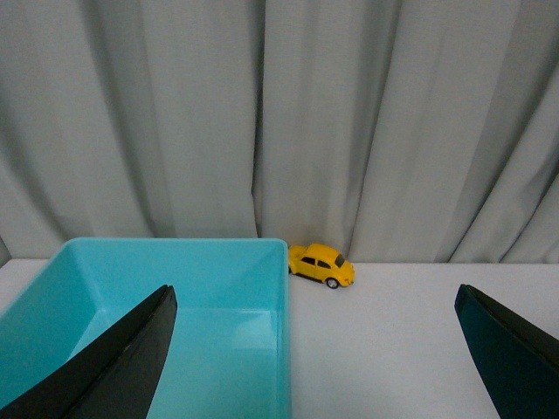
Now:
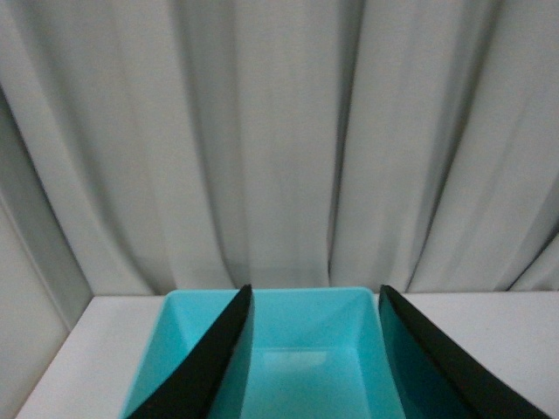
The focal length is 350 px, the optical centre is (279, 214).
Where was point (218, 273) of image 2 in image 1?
[140, 227]
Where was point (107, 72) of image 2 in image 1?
out of view
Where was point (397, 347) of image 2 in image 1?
on the gripper
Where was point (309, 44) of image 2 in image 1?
out of view
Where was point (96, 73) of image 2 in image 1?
out of view
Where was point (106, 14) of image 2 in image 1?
out of view
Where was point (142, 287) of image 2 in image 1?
hidden
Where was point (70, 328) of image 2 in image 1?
out of view
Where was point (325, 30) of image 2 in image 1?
out of view
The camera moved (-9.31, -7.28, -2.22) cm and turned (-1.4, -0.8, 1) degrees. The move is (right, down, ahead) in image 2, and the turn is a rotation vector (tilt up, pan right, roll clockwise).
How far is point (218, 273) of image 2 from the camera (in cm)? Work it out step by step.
In image 1: (140, 227)
Lens distortion: small
Corrected for the turn = (140, 227) rotated by (1.4, 0.8, -1) degrees = (146, 221)
Shift in x = 146 − 218 = -72 px
Pixels from centre = 146 − 279 = -133 px
Depth = (focal length × move right − pixels from centre × move ahead) ÷ shift = (350 × (-9.31) − (-133) × (-2.22)) ÷ (-72) = (-3258.5 − 295.26) ÷ (-72) = -3553.76 ÷ (-72) = 49.4 cm
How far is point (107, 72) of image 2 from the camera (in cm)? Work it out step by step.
In image 1: out of view, so can't triangulate
Estimated depth ≈ 34.8 cm
